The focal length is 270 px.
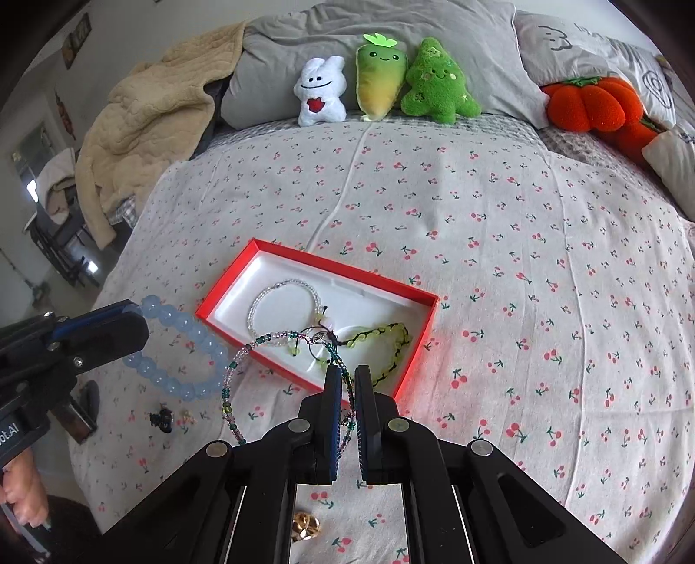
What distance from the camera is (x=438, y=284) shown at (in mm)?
234

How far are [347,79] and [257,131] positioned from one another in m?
0.299

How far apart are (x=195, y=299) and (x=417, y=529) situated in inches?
12.60

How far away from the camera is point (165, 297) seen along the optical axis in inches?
11.89

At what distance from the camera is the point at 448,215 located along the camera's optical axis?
10.89 inches

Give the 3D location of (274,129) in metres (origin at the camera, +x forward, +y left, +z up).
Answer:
(0.540, 0.183, 0.433)

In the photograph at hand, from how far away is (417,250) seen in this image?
0.254 metres

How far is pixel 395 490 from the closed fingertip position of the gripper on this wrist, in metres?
0.101

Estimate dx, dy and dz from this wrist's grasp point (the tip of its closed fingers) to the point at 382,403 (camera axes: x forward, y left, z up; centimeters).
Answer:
(-3.5, -1.1, 0.0)

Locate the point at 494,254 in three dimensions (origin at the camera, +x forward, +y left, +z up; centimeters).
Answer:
(24.9, -15.2, 5.3)

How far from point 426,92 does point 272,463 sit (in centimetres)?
58.6

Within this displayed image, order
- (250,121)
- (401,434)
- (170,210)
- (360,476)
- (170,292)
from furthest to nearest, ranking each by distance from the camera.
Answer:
(250,121) → (170,210) → (170,292) → (360,476) → (401,434)

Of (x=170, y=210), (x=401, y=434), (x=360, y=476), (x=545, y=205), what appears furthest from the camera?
(x=170, y=210)

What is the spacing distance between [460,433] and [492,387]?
46 mm

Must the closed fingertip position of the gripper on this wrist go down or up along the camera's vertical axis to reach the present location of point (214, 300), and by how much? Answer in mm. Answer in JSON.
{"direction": "up", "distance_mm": 40}

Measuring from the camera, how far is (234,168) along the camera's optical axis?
41.8 centimetres

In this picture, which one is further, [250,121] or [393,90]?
[250,121]

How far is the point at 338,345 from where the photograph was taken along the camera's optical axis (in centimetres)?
19.3

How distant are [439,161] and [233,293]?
29.8 cm

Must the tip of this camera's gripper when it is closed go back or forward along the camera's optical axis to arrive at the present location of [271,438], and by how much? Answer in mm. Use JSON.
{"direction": "back", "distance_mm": 58}

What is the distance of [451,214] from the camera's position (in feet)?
0.907

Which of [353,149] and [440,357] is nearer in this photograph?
[440,357]

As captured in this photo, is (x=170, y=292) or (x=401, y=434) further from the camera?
(x=170, y=292)

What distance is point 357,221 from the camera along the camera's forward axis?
298 millimetres

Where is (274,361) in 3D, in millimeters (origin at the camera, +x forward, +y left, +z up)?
(172, 50, -38)

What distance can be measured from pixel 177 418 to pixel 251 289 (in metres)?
0.153

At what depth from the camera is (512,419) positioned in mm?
164
